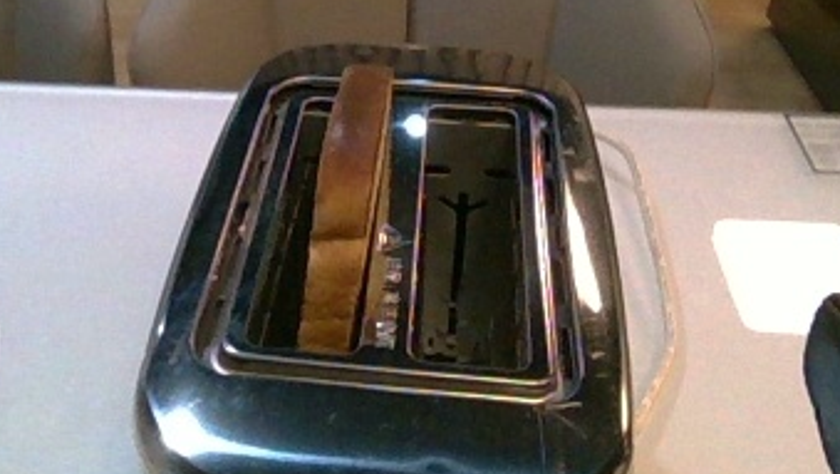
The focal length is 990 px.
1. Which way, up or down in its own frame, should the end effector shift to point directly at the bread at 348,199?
Down
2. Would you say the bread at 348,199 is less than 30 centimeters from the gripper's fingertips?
Yes
